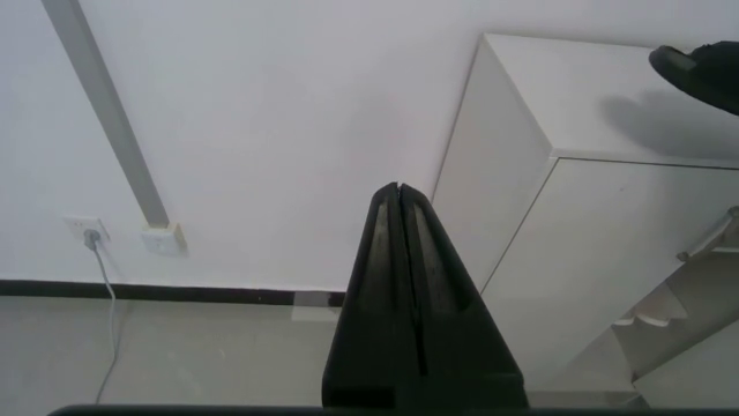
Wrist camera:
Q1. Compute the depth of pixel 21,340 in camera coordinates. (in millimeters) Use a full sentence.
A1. The camera is separated from pixel 21,340 by 897 millimeters.

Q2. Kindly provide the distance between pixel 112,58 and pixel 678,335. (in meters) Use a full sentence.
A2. Going straight from pixel 112,58 to pixel 678,335 covers 1.094 meters.

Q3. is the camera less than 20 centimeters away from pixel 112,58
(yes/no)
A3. No.

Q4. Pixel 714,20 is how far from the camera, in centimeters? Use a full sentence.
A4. In this image, the depth of pixel 714,20 is roughly 52.4 centimeters.

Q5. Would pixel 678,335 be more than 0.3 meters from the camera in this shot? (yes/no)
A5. Yes.

